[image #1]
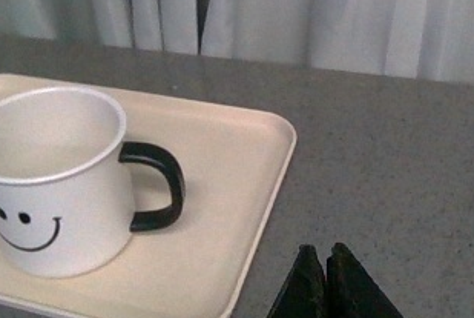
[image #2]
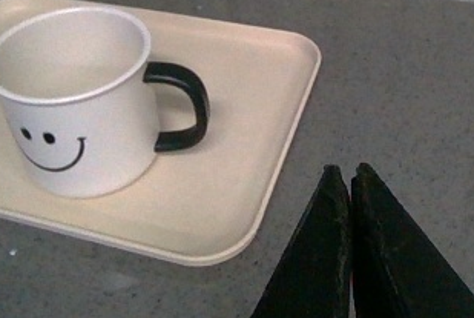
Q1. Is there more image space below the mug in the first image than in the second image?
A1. no

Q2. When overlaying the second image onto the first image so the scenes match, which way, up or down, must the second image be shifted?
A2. down

